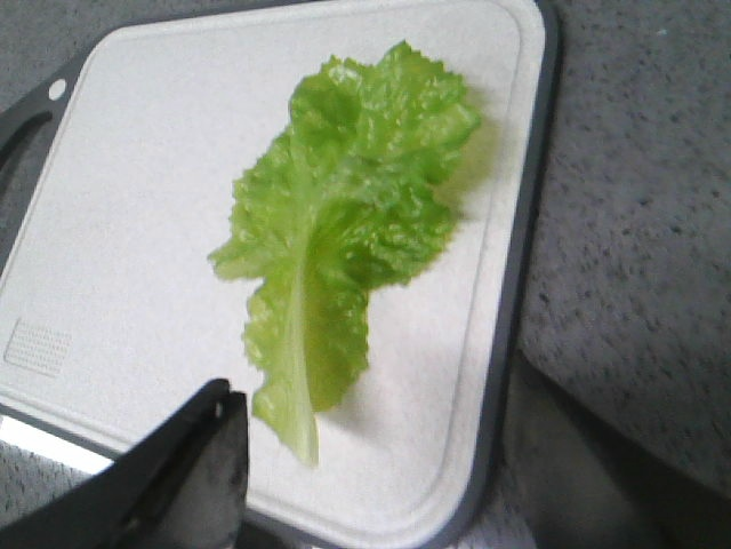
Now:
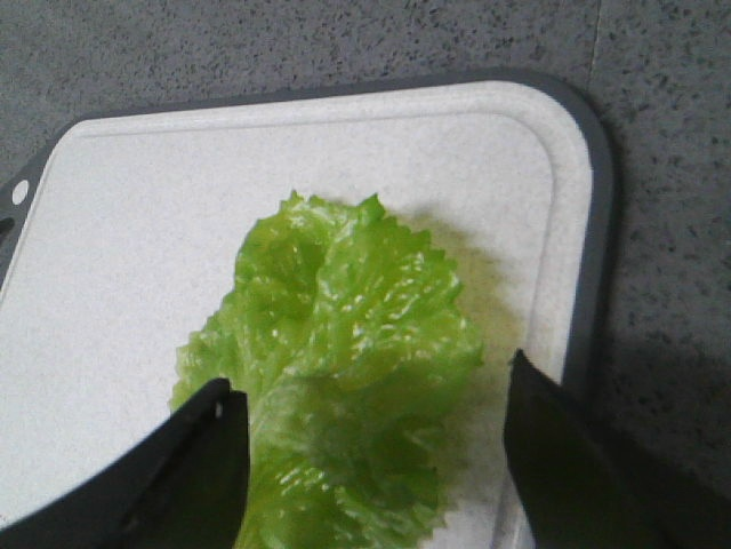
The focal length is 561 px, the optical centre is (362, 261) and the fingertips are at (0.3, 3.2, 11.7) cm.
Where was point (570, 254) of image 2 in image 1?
[531, 82]
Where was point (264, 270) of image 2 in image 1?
[313, 107]
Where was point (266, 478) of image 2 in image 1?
[323, 241]
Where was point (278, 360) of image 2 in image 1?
[329, 161]
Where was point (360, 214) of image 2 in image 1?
[392, 53]
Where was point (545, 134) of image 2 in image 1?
[514, 11]
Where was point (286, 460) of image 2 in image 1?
[339, 221]
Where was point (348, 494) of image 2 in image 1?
[381, 242]
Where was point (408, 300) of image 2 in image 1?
[429, 103]
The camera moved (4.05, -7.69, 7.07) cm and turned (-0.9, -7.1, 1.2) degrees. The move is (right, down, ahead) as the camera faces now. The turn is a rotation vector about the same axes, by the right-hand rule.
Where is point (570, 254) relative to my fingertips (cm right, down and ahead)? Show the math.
Match in image 1: (531, 82)
Lens distortion: small
Without the rotation = (531, 82) rotated by (0.9, 7.1, -1.2) degrees = (607, 59)
Shift in y = 59 - 254 = -195 px
Pixels from centre = 59 - 261 = -202 px
Depth = (focal length * move down - pixels from centre * move ahead) / shift = (561 * (-7.69) - (-202) * 7.07) / (-195) = (-4314.09 - (-1428.14)) / (-195) = -2885.95 / (-195) = 14.8 cm
Right of the camera = (x - centre x) * depth / focal length = (570 - 362) * 14.8 / 561 = 5.5 cm
Down from the camera = (y - centre y) * depth / focal length = (254 - 261) * 14.8 / 561 = -0.2 cm
Offset = (right, down, depth) - fingertips = (5.5, -0.2, 14.8) - (0.3, 3.2, 11.7) = (5.2, -3.4, 3.1) cm
Between the fingers? no
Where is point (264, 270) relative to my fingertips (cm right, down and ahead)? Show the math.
Match in image 1: (313, 107)
Lens distortion: small
Without the rotation = (313, 107) rotated by (0.9, 7.1, -1.2) degrees = (379, 98)
Shift in y = 98 - 270 = -172 px
Pixels from centre = 98 - 261 = -163 px
Depth = (focal length * move down - pixels from centre * move ahead) / shift = (561 * (-7.69) - (-163) * 7.07) / (-172) = (-4314.09 - (-1152.41)) / (-172) = -3161.68 / (-172) = 18.4 cm
Right of the camera = (x - centre x) * depth / focal length = (264 - 362) * 18.4 / 561 = -3.2 cm
Down from the camera = (y - centre y) * depth / focal length = (270 - 261) * 18.4 / 561 = 0.3 cm
Offset = (right, down, depth) - fingertips = (-3.2, 0.3, 18.4) - (0.3, 3.2, 11.7) = (-3.5, -2.9, 6.7) cm
Between the fingers? no
